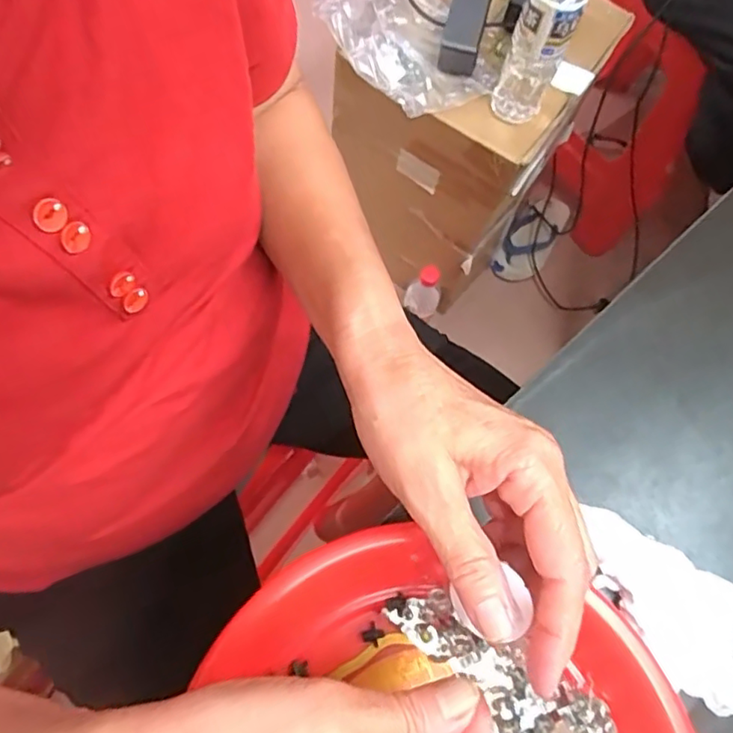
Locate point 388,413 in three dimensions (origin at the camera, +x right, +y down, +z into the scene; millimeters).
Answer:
(9, 18, 231)

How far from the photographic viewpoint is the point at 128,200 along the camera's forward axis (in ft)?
0.800

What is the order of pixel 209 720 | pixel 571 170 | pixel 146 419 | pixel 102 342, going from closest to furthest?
pixel 209 720, pixel 102 342, pixel 146 419, pixel 571 170

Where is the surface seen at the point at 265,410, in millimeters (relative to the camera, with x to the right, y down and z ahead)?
(-75, 32, 437)

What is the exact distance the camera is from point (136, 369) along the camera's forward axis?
0.303 meters

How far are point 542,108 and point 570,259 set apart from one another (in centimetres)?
48.3

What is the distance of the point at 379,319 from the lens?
0.258 metres

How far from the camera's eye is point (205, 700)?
184 mm

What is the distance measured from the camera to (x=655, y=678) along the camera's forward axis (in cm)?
28.2

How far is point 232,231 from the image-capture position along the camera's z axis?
311 millimetres

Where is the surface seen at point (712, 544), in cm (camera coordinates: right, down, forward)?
(18.7, 9.6, 32.7)

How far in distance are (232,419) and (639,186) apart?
36.45 inches

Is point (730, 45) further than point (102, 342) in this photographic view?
Yes

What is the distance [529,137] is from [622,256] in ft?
1.539

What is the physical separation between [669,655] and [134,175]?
0.339 meters

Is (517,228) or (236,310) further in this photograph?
(517,228)

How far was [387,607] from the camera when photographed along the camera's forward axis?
29.7 cm

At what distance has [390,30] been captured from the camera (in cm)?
78.3

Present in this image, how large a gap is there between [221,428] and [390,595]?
0.151 metres

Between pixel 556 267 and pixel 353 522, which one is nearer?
pixel 353 522

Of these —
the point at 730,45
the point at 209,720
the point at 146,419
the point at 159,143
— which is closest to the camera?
the point at 209,720

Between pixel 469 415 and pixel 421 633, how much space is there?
0.131m

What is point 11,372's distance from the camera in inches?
9.72
